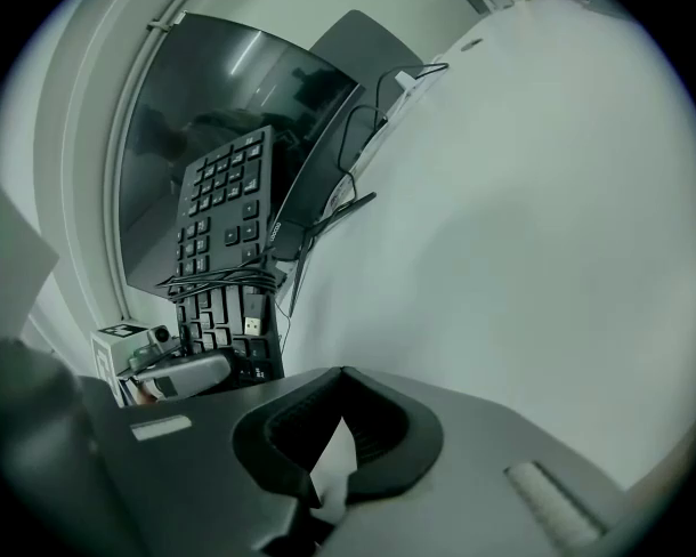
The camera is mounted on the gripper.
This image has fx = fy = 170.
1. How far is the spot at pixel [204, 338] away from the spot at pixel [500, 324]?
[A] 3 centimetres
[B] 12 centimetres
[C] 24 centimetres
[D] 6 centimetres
[C]
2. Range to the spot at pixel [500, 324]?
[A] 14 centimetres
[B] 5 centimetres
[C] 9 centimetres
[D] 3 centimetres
[C]
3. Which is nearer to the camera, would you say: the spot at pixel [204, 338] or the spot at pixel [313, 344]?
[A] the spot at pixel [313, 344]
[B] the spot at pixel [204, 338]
[B]
